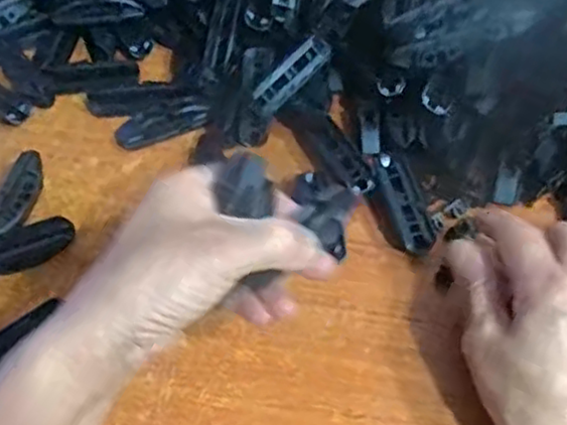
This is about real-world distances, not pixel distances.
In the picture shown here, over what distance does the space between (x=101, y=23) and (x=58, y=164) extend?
0.13m

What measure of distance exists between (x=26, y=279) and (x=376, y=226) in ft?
0.72

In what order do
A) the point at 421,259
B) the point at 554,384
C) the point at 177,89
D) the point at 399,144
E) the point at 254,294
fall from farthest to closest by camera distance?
the point at 177,89 > the point at 399,144 > the point at 421,259 > the point at 254,294 > the point at 554,384

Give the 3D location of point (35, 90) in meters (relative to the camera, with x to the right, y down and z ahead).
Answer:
(-0.187, -0.092, 0.531)

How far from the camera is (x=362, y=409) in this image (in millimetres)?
378

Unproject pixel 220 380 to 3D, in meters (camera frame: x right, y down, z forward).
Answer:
(-0.035, 0.093, 0.394)

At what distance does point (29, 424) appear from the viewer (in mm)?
302

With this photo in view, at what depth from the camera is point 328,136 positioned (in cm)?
47.1

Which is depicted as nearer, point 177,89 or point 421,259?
point 421,259

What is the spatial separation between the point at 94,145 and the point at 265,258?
0.773 ft

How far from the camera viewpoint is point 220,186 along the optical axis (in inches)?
13.83

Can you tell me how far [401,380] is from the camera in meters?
0.38

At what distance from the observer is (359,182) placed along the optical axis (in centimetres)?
45.3

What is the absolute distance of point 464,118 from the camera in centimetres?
45.6

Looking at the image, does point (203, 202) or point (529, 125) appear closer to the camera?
point (203, 202)

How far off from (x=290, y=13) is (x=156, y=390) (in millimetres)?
279

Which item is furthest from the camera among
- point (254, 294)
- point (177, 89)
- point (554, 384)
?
point (177, 89)

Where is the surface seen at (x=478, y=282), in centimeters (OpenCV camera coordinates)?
(10.1, 3.6, 36.6)

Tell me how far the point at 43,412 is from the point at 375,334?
184 millimetres

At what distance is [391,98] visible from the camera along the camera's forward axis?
0.48 meters

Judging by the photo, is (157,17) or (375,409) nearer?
(375,409)

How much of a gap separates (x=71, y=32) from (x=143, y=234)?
1.001 feet

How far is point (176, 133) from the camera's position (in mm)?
505
